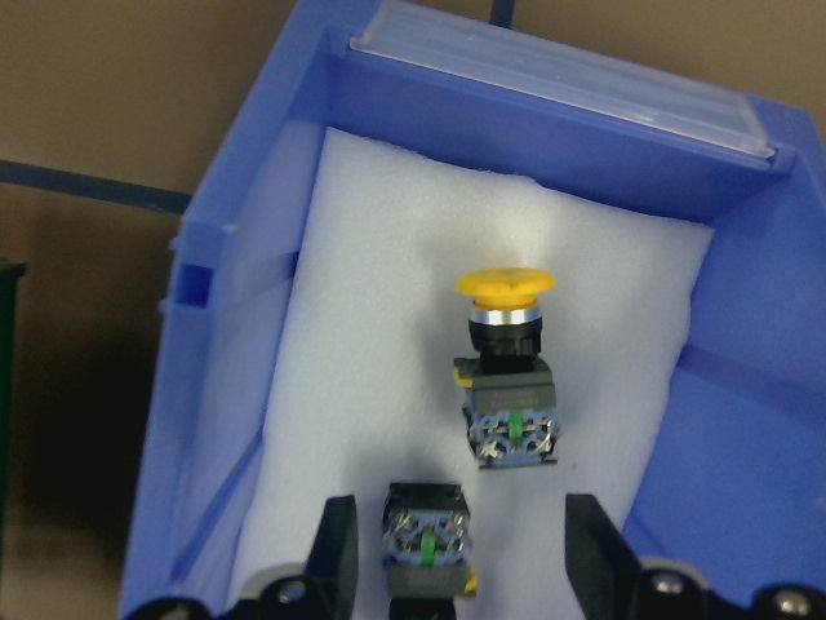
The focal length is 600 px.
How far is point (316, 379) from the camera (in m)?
0.268
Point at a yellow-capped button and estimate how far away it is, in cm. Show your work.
Position in the image: (503, 287)
Endpoints: (456, 289), (546, 289)
Apparent size = 546 − 456 = 90 px
True size ≈ 3.6 cm
Depth = focal length × true size / apparent size = 600 × 3.6 / 90 = 24.0 cm
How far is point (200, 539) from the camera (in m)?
0.191
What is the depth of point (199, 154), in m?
0.291
